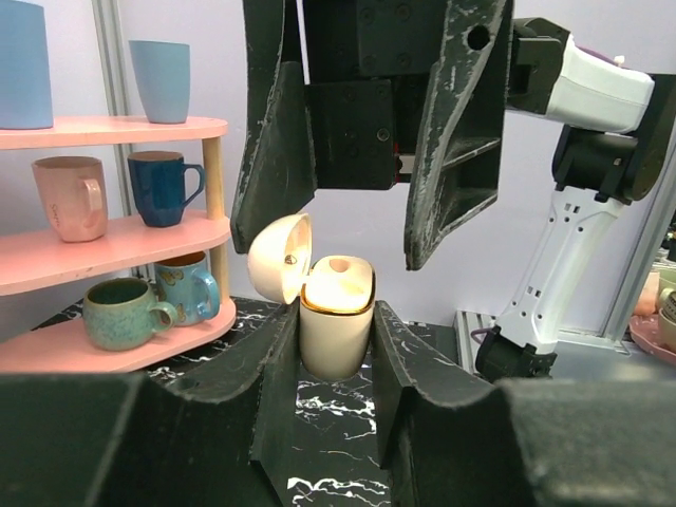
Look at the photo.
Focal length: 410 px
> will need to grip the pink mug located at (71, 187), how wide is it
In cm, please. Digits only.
8.6
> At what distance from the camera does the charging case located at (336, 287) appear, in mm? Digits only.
125
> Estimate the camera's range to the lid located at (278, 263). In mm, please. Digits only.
118
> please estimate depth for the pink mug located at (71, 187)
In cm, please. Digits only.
54.7
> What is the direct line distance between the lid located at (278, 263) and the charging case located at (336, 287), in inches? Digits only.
0.8
